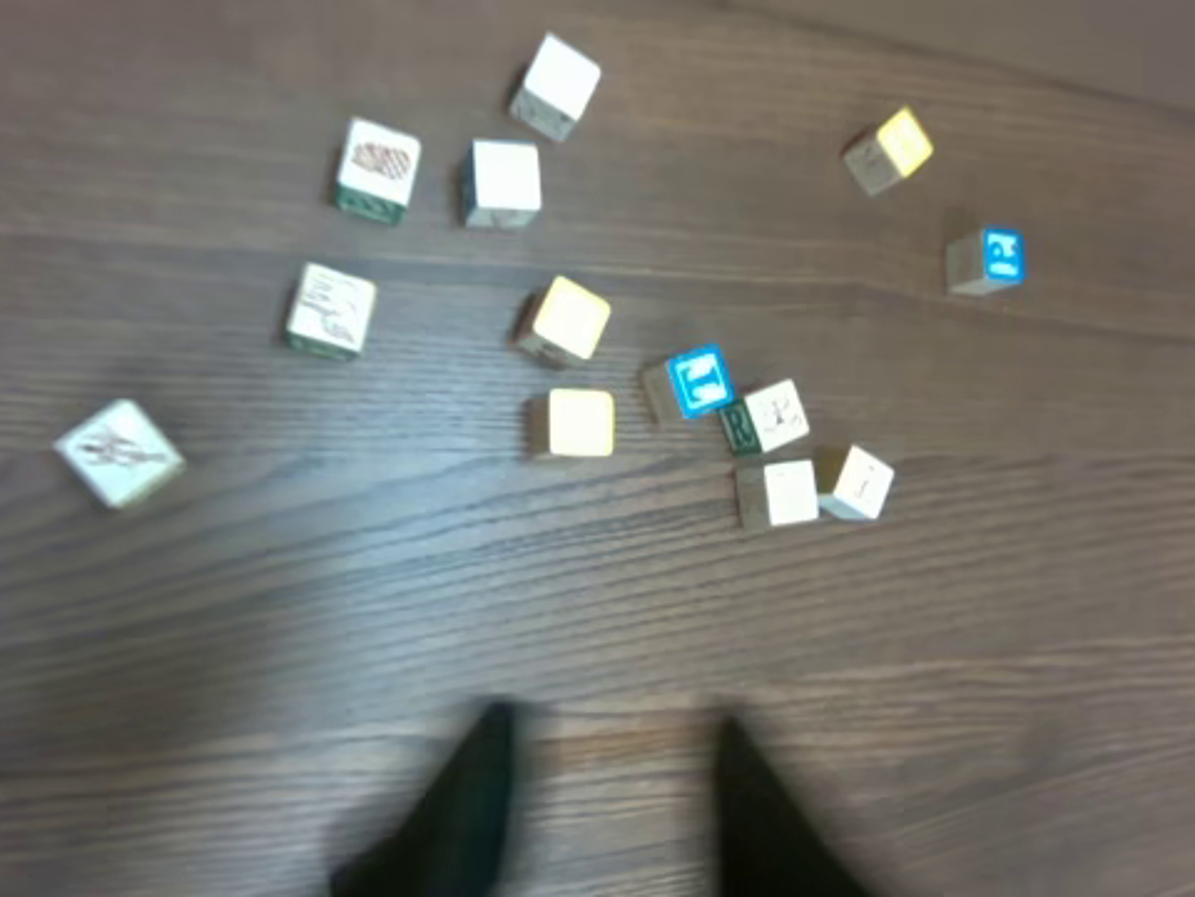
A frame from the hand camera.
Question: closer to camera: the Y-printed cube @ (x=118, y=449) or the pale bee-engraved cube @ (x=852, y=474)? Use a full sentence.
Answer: Weighing the Y-printed cube @ (x=118, y=449) against the pale bee-engraved cube @ (x=852, y=474) for camera distance, the nearer is the Y-printed cube.

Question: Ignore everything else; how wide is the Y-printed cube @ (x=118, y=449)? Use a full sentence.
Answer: The Y-printed cube @ (x=118, y=449) measures 3.1 cm across.

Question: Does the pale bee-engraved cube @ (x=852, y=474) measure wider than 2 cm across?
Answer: Yes.

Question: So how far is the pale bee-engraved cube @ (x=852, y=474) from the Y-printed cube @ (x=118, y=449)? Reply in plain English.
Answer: Straight-line distance, the pale bee-engraved cube @ (x=852, y=474) to the Y-printed cube @ (x=118, y=449): 33.8 cm.

